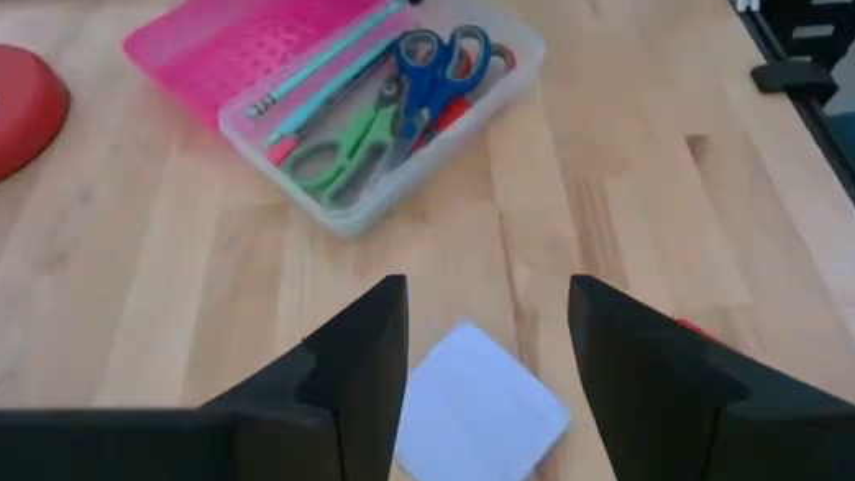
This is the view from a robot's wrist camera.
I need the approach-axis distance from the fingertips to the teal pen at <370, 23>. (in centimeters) Approximately 33.8 centimeters.
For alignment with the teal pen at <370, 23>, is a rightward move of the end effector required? no
